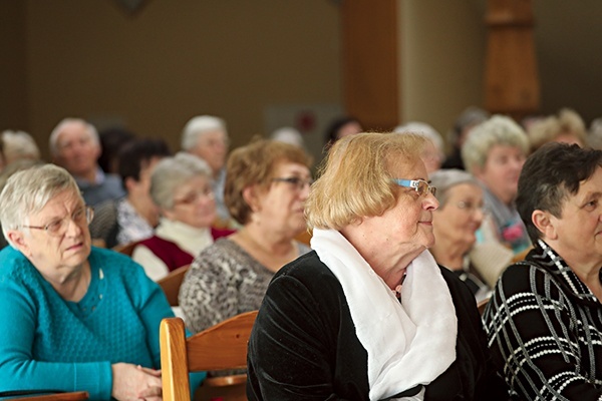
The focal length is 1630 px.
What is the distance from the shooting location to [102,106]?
763 inches

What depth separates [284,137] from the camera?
1431 centimetres

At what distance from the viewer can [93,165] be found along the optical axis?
11523 mm

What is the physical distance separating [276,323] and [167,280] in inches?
91.3

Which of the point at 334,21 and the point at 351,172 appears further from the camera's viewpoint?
the point at 334,21

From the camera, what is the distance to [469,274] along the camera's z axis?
252 inches

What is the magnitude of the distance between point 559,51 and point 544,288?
12.0 m

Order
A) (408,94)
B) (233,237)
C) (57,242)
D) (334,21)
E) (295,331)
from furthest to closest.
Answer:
(334,21)
(408,94)
(233,237)
(57,242)
(295,331)

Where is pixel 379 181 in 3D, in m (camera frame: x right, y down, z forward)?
(0.18, -0.04, 3.71)

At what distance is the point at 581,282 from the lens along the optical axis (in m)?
4.27

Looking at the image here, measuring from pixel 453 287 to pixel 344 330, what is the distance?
50 cm

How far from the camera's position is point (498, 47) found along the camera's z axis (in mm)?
13072

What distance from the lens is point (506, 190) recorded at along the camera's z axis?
8.69 meters

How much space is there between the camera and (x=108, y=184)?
1116 centimetres

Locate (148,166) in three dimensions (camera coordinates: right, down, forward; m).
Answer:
(-0.86, -0.19, 9.24)

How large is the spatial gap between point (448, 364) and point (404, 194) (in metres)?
0.40

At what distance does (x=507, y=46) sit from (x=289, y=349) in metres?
9.78

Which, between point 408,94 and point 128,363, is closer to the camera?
point 128,363

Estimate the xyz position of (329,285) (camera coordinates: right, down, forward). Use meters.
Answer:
(0.06, 0.19, 3.66)

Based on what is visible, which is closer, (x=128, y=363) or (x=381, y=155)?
(x=381, y=155)

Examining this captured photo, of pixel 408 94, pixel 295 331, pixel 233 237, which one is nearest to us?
pixel 295 331

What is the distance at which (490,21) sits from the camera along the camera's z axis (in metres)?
13.1

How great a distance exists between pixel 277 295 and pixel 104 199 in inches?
292
